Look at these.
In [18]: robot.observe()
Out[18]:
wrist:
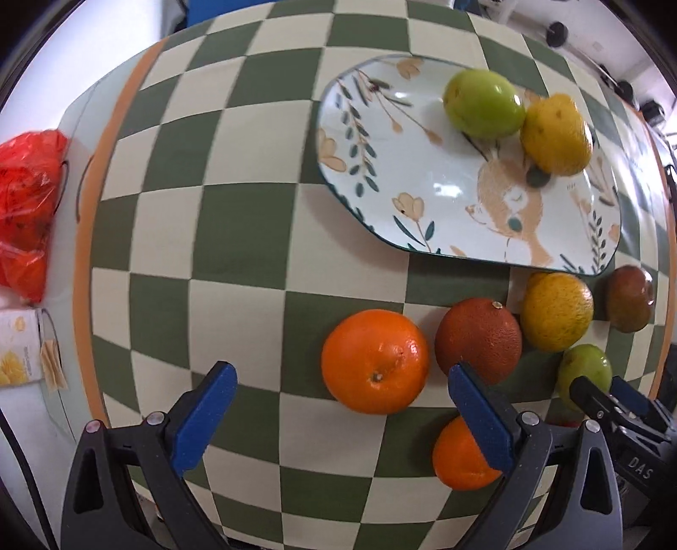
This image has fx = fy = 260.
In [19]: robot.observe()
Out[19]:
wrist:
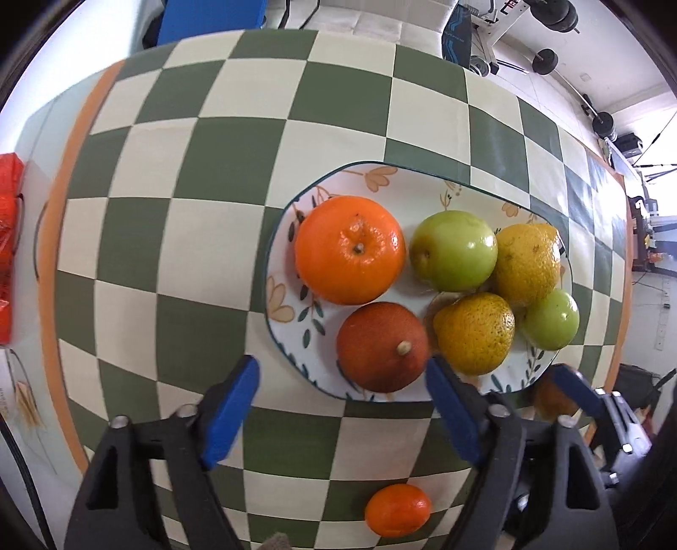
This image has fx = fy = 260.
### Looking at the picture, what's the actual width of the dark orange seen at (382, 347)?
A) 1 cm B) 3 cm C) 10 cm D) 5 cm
D

